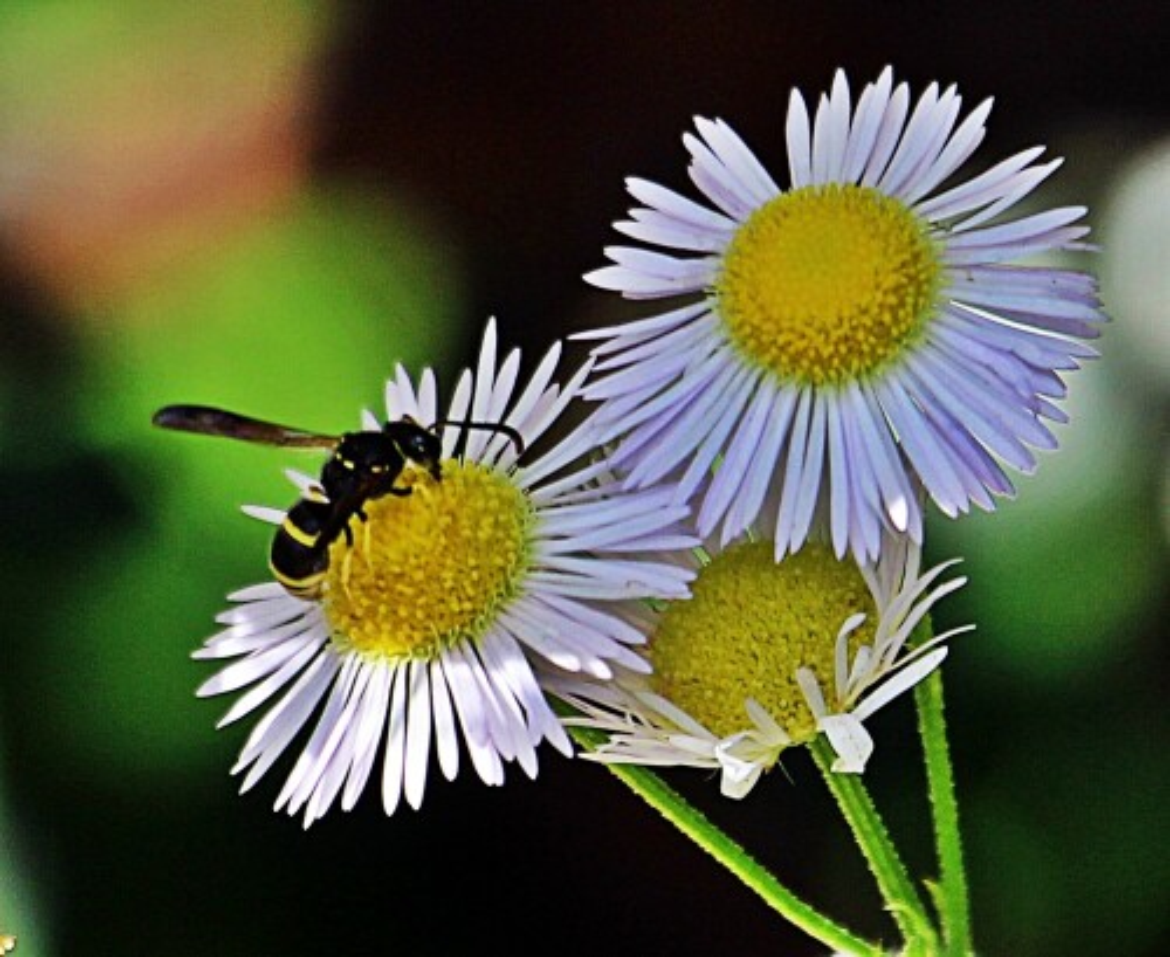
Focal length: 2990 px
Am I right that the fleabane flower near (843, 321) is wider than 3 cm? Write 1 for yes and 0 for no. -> 0
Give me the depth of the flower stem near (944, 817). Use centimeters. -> I'd say 9 cm.
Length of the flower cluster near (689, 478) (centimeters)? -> Maybe 3 cm.
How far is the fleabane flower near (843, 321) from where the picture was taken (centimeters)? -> Around 10 cm.
